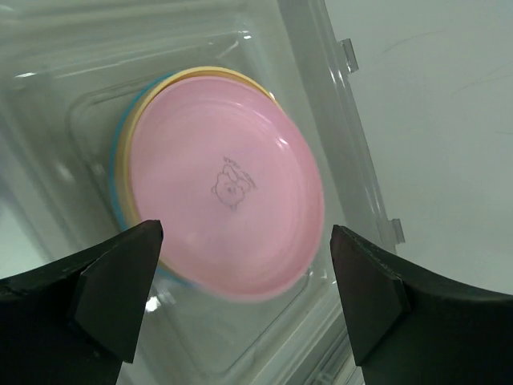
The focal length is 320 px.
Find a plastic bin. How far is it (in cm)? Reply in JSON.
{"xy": [337, 121], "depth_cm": 45.7}
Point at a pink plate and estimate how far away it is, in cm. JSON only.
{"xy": [224, 184], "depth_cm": 28.2}
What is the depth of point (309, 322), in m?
0.413
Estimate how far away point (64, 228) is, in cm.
23.2
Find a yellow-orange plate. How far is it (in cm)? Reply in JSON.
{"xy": [209, 74], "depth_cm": 27.2}
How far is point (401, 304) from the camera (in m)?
0.076
